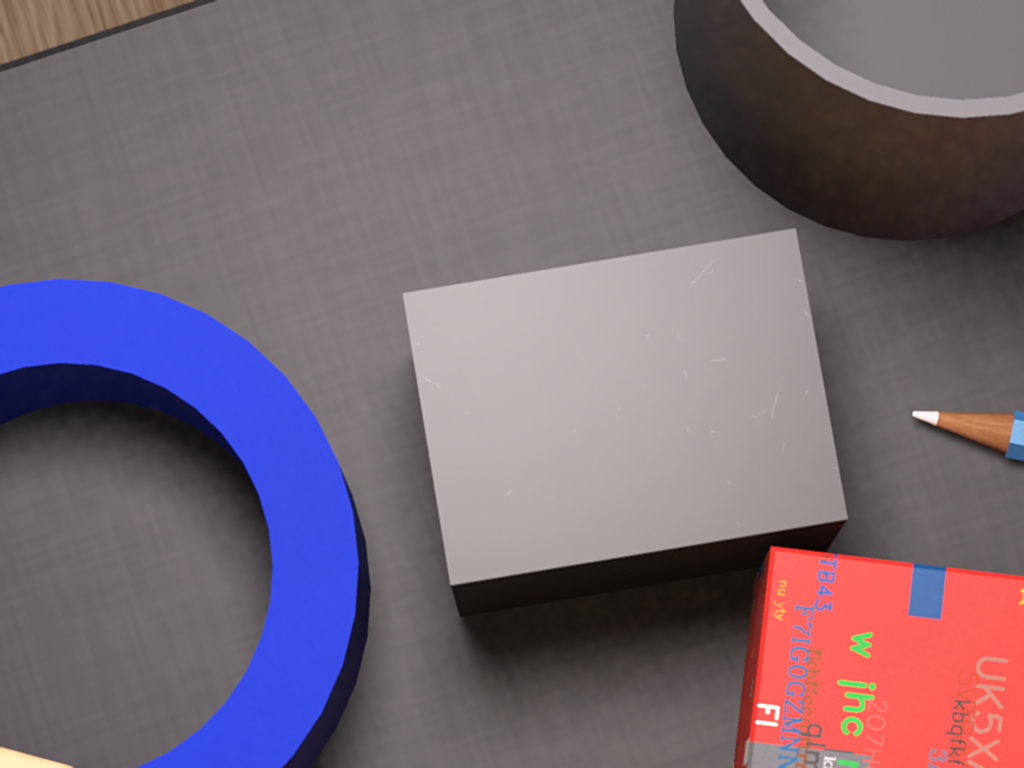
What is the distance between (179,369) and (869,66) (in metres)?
0.15

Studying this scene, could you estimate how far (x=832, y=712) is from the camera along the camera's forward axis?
687mm

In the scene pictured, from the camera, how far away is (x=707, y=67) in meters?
0.72

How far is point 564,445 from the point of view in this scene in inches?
27.24

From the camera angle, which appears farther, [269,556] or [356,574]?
[269,556]

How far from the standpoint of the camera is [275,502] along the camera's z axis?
0.71 m

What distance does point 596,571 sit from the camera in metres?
0.71

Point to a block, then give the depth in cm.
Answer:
(625, 421), 69.2 cm

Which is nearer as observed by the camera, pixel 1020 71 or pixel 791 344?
pixel 791 344

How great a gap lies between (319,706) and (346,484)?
0.04m

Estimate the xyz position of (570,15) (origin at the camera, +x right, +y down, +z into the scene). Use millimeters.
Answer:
(11, -72, 769)

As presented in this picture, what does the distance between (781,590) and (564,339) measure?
0.192 feet

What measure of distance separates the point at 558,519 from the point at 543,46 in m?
0.12

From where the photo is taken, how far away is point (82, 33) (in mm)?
1676

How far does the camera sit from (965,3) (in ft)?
2.51

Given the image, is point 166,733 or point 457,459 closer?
point 457,459

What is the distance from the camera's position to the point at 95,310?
713 millimetres

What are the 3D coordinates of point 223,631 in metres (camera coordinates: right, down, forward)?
(-0.055, 0.048, 0.753)
